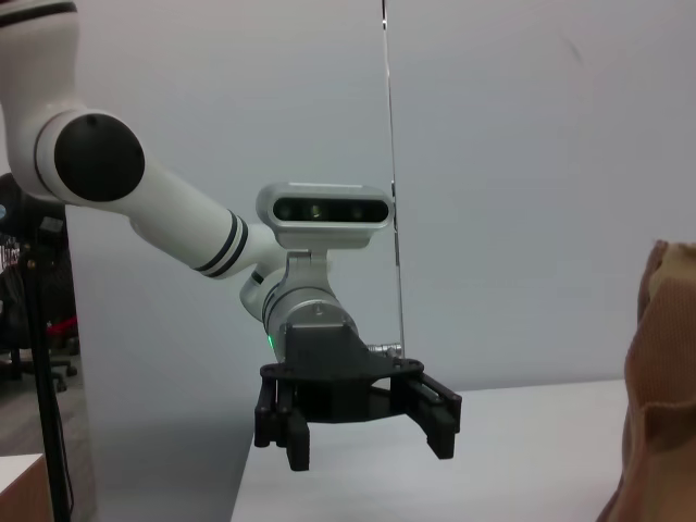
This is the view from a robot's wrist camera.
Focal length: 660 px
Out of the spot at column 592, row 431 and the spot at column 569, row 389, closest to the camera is the spot at column 592, row 431.
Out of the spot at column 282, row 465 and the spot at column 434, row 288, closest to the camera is the spot at column 282, row 465.
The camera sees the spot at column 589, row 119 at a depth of 0.866 metres.
